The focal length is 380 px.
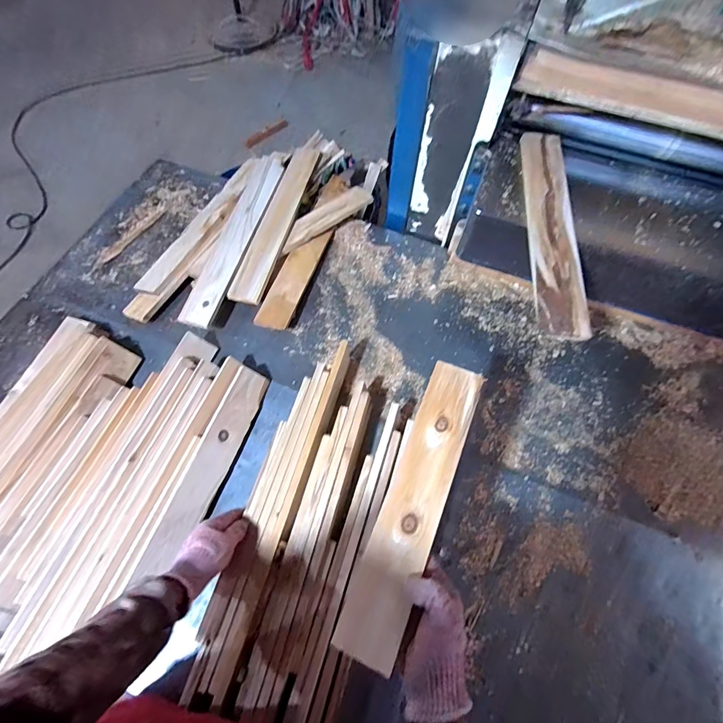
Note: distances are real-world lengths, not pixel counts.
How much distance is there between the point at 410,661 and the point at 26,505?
633 mm

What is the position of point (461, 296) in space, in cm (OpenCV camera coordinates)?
(22.8, -14.9, 87.9)

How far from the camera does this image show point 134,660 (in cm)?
39.6

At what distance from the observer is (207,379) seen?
71.7cm

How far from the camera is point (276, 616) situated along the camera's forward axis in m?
0.550

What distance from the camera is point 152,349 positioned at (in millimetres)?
805

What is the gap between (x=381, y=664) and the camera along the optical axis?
1.290 feet

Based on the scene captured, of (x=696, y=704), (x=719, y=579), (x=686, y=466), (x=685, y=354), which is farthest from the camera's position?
(x=685, y=354)

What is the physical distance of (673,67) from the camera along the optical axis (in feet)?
1.768

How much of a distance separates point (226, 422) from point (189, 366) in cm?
13.4

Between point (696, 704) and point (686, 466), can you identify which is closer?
point (696, 704)

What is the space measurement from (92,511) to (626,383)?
1015 millimetres

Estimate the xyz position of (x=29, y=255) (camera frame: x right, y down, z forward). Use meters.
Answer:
(-1.451, -0.464, 1.678)

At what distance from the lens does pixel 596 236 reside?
626 millimetres

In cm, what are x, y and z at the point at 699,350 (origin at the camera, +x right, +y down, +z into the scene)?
(72.9, -2.3, 82.8)

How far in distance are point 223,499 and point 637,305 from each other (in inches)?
32.03

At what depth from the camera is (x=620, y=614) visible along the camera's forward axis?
2.027ft

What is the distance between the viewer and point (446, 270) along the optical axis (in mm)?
908

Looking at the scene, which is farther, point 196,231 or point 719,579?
point 196,231

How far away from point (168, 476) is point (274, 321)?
352 mm

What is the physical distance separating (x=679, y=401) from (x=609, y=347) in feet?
0.542

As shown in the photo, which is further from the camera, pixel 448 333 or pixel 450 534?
pixel 448 333

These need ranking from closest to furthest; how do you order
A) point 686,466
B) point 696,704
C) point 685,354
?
point 696,704 → point 686,466 → point 685,354
